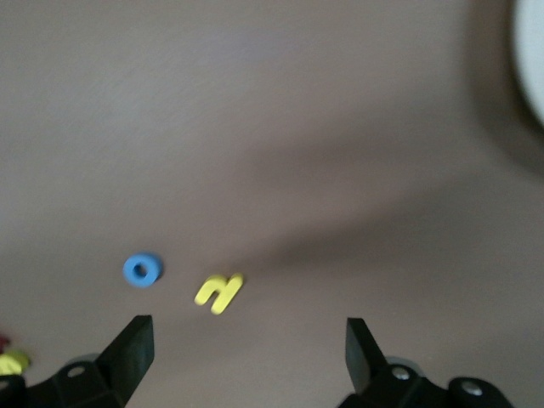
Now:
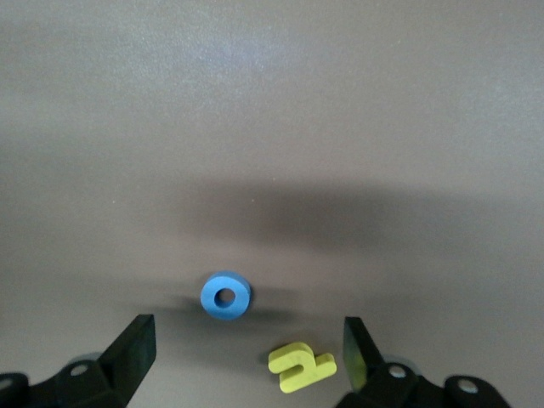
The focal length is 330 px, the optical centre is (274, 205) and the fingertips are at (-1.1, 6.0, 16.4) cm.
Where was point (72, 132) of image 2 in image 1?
out of view
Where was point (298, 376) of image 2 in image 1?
[219, 299]
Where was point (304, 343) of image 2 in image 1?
[215, 274]
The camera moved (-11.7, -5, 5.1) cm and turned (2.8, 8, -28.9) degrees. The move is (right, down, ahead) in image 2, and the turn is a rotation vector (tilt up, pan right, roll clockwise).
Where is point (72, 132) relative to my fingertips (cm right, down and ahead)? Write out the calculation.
Match in image 1: out of view, so can't triangulate
Estimated depth ~ 15.9 cm
Right of the camera = (x - centre x) * depth / focal length = (72 - 274) * 15.9 / 330 = -9.7 cm
Down from the camera = (y - centre y) * depth / focal length = (132 - 205) * 15.9 / 330 = -3.5 cm
From the fingertips = (right, down, depth) - fingertips = (-9.7, -3.5, 15.9) - (-1.1, 6.0, 16.4) = (-8.6, -9.5, -0.5) cm
Would closing now pinch that exact spot? no
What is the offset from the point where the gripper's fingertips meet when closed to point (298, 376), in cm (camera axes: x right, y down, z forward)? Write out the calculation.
Match in image 1: (219, 299)
Lens distortion: small
Without the rotation = (219, 299) rotated by (-2.8, -8, 28.9) degrees = (125, 268)
Shift in x = 125 - 298 = -173 px
Pixels from centre = 125 - 274 = -149 px
Depth = (focal length * move right - pixels from centre * move ahead) / shift = (330 * (-11.7) - (-149) * 5.1) / (-173) = (-3861 - (-759.9)) / (-173) = -3101.1 / (-173) = 17.9 cm
Right of the camera = (x - centre x) * depth / focal length = (298 - 274) * 17.9 / 330 = 1.3 cm
Down from the camera = (y - centre y) * depth / focal length = (376 - 205) * 17.9 / 330 = 9.3 cm
From the fingertips = (right, down, depth) - fingertips = (1.3, 9.3, 17.9) - (-1.1, 6.0, 16.4) = (2.4, 3.3, 1.5) cm
Would closing now pinch that exact spot? no
